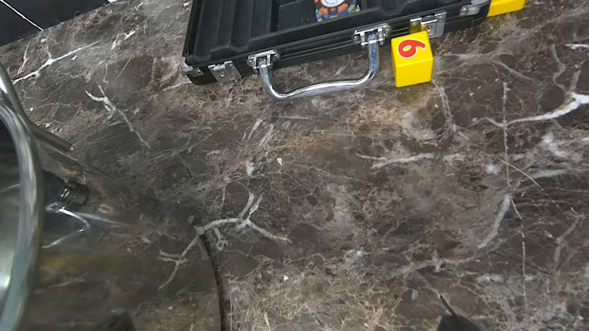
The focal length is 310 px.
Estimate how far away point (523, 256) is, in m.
0.20
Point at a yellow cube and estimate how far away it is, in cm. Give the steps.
Location: (411, 47)
Opposite edges: (392, 62), (432, 55)
Span in pixels = sqrt((432 - 392)^2 + (62 - 55)^2) = 41 px
Physical span ≈ 3.0 cm
Distance = focal length * physical span / span in pixels = 310 * 3.0 / 41 = 22.7 cm
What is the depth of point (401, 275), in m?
0.22
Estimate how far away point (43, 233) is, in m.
0.12
